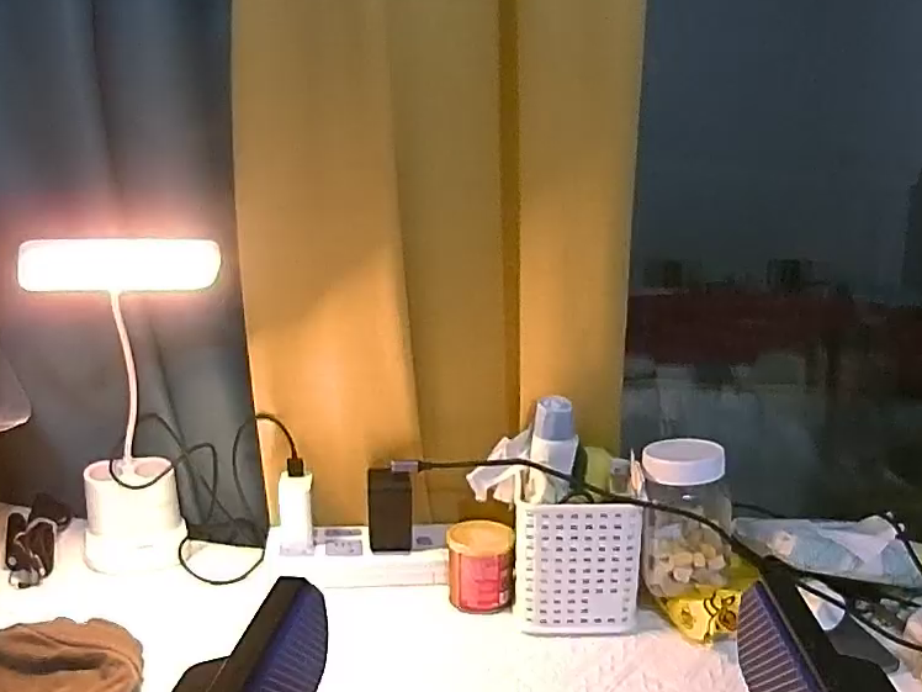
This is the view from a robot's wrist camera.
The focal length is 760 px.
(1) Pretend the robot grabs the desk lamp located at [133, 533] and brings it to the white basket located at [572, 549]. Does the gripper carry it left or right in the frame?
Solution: right
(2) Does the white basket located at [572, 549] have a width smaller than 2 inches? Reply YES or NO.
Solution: NO
